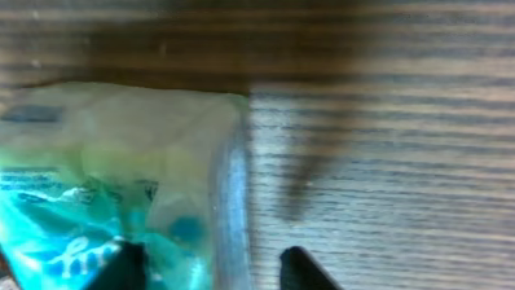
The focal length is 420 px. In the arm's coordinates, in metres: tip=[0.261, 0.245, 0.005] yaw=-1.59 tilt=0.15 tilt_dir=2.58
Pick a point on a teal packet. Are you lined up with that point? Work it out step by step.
Teal packet: at (105, 165)
Going straight down, the gripper lands at: (222, 266)
Gap right in the image ≈ -0.021 m
Gap up in the image ≈ 0.033 m
Image right, in the arm's axes = (cos(yaw), sin(yaw)) = (cos(-1.59), sin(-1.59)) = (-0.019, -1.000)
Image up, in the arm's axes = (-sin(yaw), cos(yaw)) = (1.000, -0.019)
Move = gap right × image right + gap up × image up = -0.021 × (-0.019, -1.000) + 0.033 × (1.000, -0.019) = (0.033, 0.020) m
Goal = tip + move = (0.261, 0.245) + (0.033, 0.020) = (0.294, 0.265) m
Length of the move = √(0.033² + 0.020²) = 0.039 m
Lined up (within 0.02 m)? 0.039 ≥ 0.02, so no
